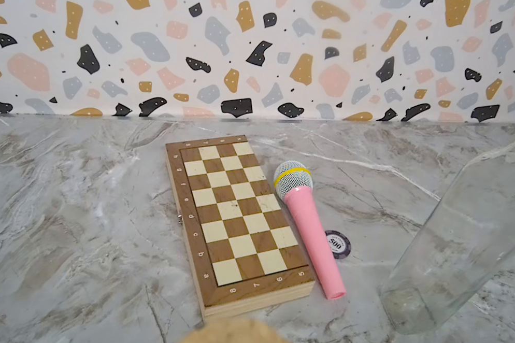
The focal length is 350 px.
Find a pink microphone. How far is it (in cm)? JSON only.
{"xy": [292, 178], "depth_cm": 44.4}
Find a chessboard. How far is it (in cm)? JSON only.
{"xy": [251, 269], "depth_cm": 36.7}
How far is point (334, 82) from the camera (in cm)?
61.1
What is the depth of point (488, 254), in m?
0.279
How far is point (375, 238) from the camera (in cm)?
45.1
